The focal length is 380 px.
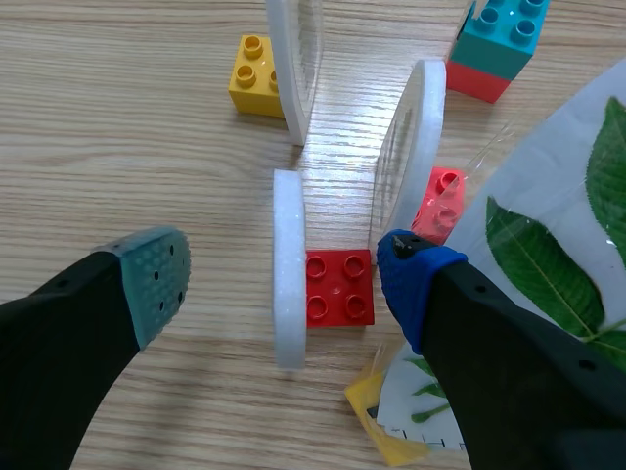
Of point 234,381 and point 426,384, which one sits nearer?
point 426,384

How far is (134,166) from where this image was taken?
0.194 metres

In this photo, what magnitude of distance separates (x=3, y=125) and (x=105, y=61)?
0.062 metres

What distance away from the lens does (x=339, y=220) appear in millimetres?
188

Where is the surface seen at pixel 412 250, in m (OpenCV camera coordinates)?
(0.028, 0.005, 0.113)

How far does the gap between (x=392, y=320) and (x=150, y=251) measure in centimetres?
11.4

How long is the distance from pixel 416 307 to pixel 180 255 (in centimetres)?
7.6

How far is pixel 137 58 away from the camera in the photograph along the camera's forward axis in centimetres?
20.7

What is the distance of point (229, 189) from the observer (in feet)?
0.628

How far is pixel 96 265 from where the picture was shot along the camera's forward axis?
0.092 metres

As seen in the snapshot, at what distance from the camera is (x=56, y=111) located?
0.200 metres

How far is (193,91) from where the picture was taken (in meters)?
0.203

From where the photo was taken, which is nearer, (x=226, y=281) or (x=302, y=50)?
(x=302, y=50)

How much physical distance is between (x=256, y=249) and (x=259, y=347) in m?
0.046

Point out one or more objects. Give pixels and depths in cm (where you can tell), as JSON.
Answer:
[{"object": "red brick", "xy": [339, 286], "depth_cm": 16.1}, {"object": "yellow brick", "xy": [252, 74], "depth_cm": 17.9}, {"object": "big laminated green leaf card", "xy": [558, 255]}, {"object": "pink brick", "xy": [439, 205]}, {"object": "teal-on-red brick", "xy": [498, 44], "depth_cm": 16.7}]

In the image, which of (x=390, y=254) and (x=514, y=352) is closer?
(x=514, y=352)

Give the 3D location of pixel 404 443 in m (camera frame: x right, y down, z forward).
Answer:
(0.032, 0.077, 0.140)

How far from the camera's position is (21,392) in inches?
2.64
